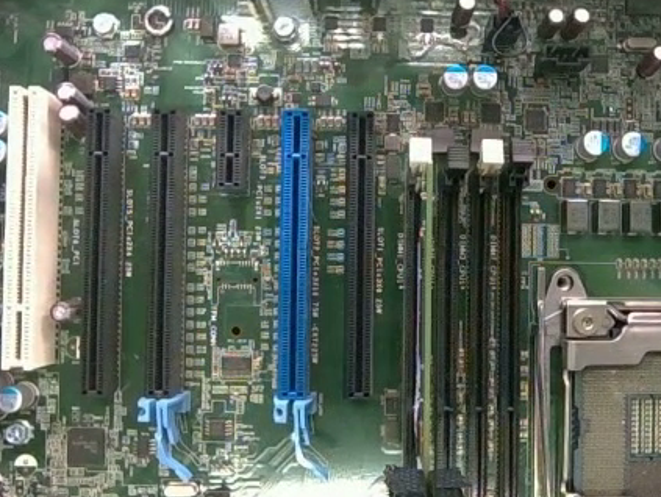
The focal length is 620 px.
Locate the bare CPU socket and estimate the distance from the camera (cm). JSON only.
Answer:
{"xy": [649, 414], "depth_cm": 19.1}

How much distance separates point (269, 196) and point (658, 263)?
13.2 centimetres

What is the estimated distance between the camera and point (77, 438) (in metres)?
0.207

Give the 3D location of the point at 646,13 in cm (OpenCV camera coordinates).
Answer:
(10.7, -8.0, 19.9)

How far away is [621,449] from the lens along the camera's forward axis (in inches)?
7.51

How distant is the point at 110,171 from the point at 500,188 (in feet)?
0.411

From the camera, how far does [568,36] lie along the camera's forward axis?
7.70 inches

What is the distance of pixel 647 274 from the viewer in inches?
7.69

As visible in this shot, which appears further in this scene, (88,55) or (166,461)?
(88,55)

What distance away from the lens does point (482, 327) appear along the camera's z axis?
197 millimetres

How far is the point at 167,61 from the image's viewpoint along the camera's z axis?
8.27 inches

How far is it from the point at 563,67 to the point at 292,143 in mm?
94

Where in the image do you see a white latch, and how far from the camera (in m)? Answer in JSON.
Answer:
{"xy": [421, 152], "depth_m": 0.185}

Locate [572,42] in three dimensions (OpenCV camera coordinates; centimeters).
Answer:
(8.1, -6.9, 19.8)

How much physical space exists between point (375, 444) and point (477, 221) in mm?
80

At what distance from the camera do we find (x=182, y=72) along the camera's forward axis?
0.688 ft

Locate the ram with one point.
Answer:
(428, 332)

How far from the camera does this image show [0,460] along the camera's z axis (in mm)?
208
